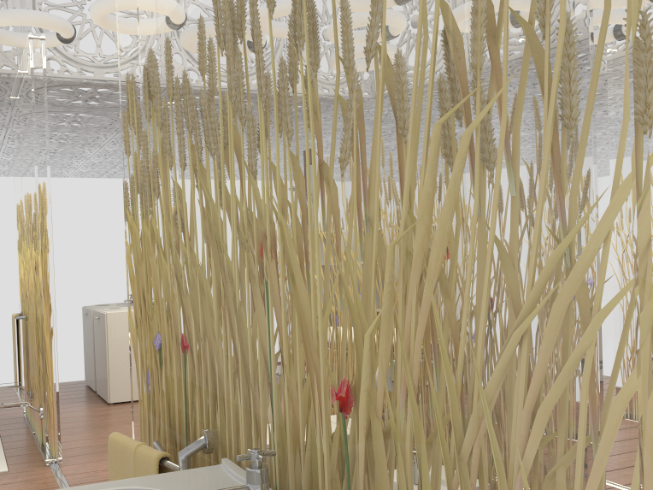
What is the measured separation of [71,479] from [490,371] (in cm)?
406

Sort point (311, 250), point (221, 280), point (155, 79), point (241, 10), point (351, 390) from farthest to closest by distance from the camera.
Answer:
point (155, 79)
point (221, 280)
point (241, 10)
point (311, 250)
point (351, 390)

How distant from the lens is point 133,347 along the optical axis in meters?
2.09

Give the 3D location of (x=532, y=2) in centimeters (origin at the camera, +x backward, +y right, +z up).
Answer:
(-63, 17, 20)

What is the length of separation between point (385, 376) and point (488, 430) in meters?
0.18

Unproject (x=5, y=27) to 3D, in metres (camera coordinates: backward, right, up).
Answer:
(-6.31, -2.66, 1.80)

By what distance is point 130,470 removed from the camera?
1615 millimetres

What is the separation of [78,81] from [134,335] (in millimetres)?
5036

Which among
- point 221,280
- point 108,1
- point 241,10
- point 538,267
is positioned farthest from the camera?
point 108,1

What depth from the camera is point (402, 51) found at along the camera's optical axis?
805 millimetres

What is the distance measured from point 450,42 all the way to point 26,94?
4.63 m

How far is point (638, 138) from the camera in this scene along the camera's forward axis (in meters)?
0.54

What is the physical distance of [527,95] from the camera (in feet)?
2.07

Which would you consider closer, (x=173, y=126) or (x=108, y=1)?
(x=173, y=126)

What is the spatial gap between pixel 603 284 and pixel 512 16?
9.5 inches

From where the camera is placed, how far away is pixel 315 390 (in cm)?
102

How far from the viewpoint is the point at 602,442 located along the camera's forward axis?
56cm

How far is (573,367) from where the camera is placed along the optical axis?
0.59 metres

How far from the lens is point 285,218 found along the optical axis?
3.60ft

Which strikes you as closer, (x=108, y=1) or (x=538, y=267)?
(x=538, y=267)

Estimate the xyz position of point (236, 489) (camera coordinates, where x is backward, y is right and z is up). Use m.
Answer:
(-1.07, -0.13, -0.35)

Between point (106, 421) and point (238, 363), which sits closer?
point (238, 363)

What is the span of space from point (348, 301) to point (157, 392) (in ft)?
3.49
